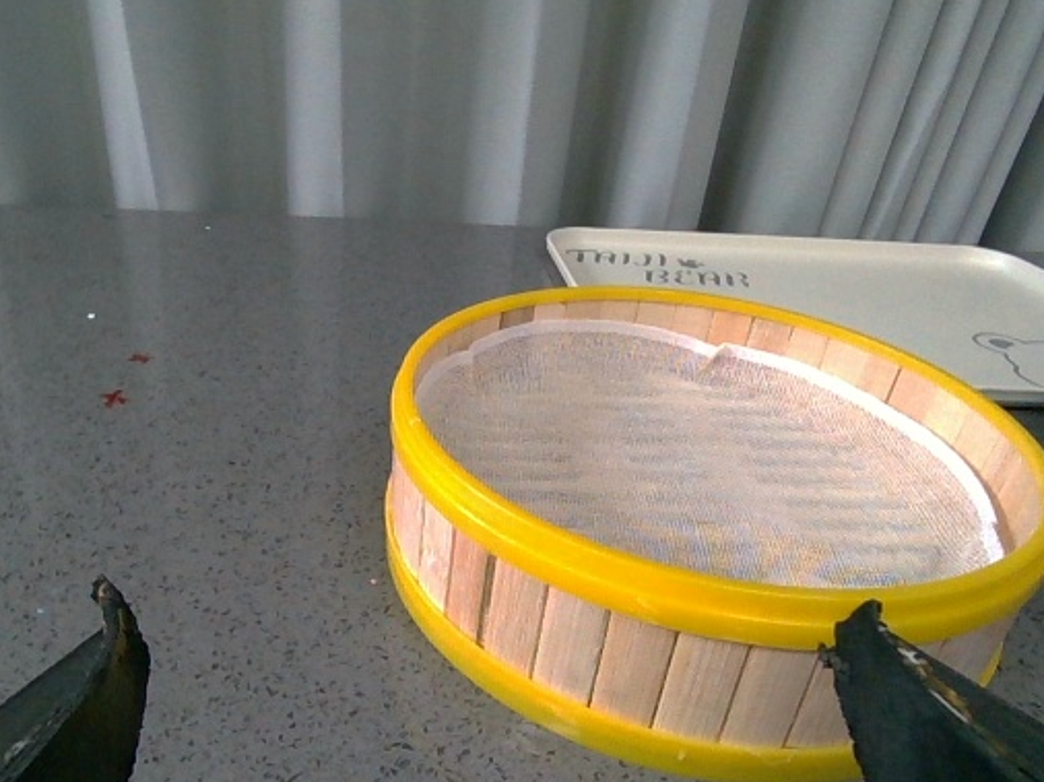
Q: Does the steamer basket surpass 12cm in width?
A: Yes.
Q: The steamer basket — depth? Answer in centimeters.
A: 21.5cm.
